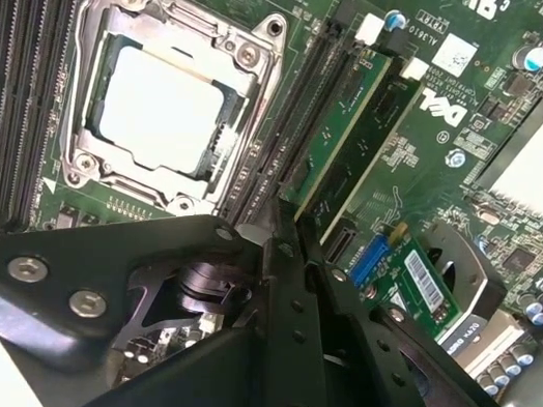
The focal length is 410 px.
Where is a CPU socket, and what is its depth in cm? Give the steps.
Position in the image: (172, 85)
Opposite edges: (70, 92), (260, 118)
Apparent size = sqrt((260 - 70)^2 + (118 - 92)^2) = 192 px
True size ≈ 7.8 cm
Depth = focal length * true size / apparent size = 410 * 7.8 / 192 = 16.7 cm
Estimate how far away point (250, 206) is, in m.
0.191
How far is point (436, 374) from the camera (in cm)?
10.5
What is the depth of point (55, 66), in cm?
16.3
